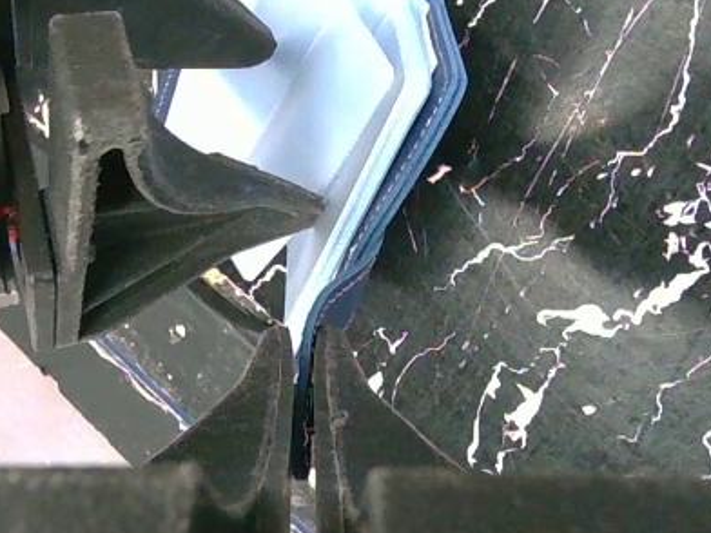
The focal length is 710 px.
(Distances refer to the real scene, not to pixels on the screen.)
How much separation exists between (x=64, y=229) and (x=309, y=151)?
3.79 inches

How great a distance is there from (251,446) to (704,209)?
153 millimetres

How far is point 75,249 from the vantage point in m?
0.124

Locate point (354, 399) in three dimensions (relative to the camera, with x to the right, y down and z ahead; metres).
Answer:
(0.000, 0.019, 0.103)

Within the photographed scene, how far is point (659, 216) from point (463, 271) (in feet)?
0.201

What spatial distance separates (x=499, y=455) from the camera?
24.8 cm

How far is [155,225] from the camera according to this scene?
0.167 meters

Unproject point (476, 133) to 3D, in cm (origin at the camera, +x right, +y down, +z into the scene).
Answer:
(3.6, -4.0, 21.6)

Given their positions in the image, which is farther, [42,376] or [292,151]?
[42,376]

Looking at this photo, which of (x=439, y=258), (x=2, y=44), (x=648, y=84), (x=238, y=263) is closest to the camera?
(x=2, y=44)

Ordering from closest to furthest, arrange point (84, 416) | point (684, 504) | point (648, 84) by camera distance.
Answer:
1. point (684, 504)
2. point (648, 84)
3. point (84, 416)

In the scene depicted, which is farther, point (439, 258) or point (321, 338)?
point (439, 258)

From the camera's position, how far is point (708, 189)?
0.189 meters

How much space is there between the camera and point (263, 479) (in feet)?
0.238

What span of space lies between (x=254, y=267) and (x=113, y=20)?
18.1 cm

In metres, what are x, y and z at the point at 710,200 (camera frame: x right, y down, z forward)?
(0.092, -0.017, 0.190)

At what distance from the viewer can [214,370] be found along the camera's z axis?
314 millimetres

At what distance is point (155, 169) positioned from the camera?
0.365ft

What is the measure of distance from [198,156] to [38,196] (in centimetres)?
3.3

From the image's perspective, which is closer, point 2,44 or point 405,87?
point 2,44

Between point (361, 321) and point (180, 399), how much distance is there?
12.0cm

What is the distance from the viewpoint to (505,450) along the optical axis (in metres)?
0.246

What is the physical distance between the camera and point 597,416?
0.225 m
